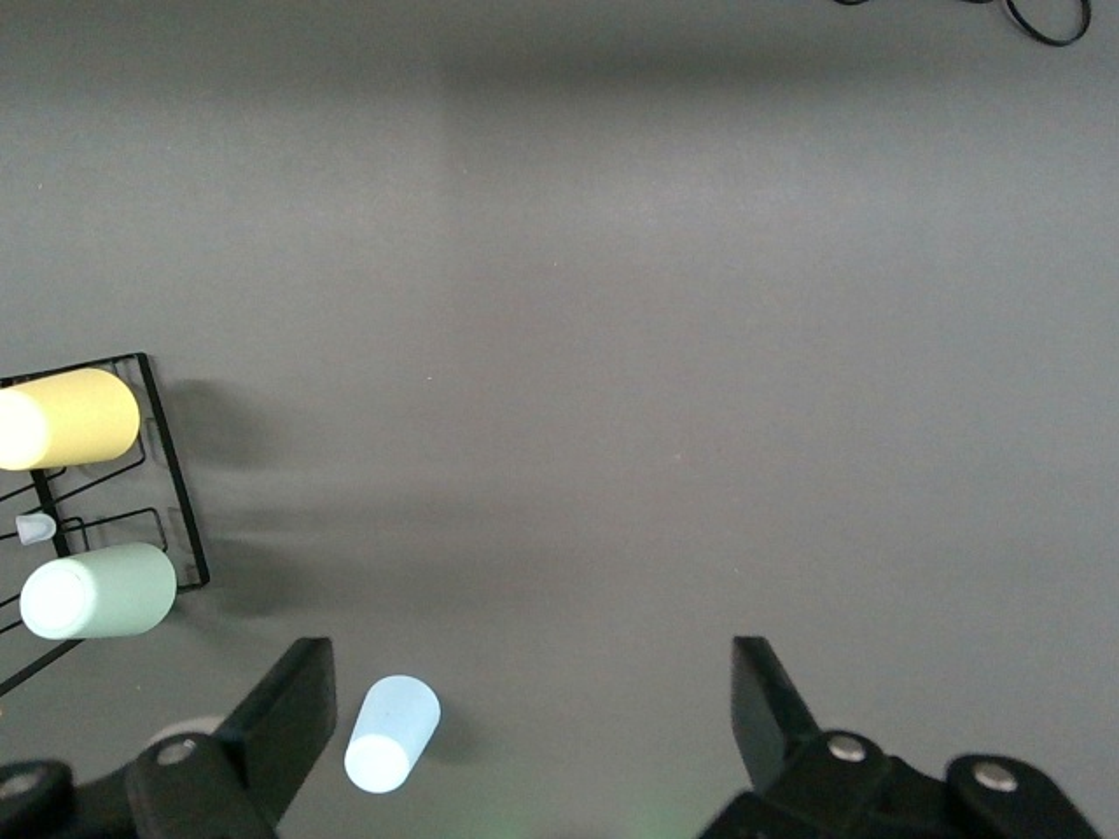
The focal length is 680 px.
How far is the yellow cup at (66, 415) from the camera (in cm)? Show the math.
Physical size: about 6.7 cm
Opposite edges: (62, 375), (72, 463)
Size in the image = sqrt((72 - 62)^2 + (463 - 375)^2) = 89 px
Distance from the camera = focal length * physical size / size in the image = 680 * 6.7 / 89 = 51.2 cm
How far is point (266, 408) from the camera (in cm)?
61.4
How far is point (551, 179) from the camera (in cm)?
56.9
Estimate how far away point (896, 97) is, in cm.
55.0
